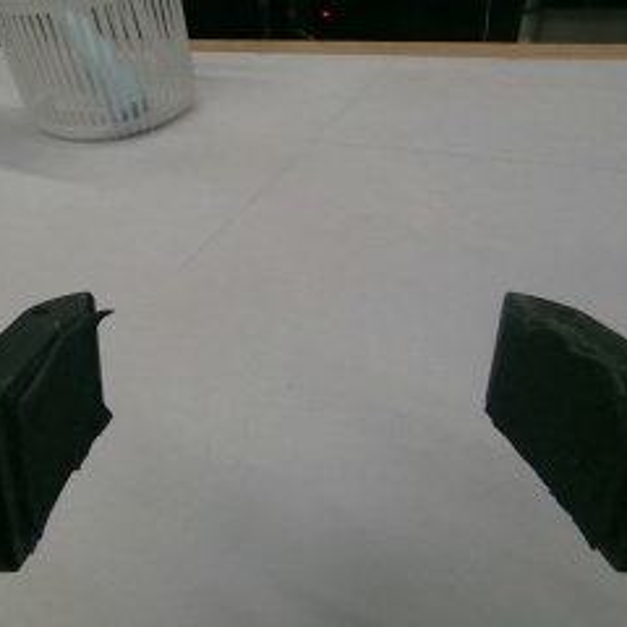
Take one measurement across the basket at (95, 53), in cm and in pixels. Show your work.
Real span ≈ 11.6 cm
Edges: (11, 69), (192, 69)
Span in the image = 192 - 11 = 181 px
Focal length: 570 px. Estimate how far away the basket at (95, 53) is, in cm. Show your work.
Depth = focal length * real span / span in the image = 570 * 11.6 / 181 = 36.5 cm
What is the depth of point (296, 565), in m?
0.144
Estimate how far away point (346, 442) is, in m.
0.170
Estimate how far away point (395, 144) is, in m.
0.311
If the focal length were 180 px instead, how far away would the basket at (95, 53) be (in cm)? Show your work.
Depth = focal length * real span / span in the image = 180 * 11.6 / 181 = 11.5 cm
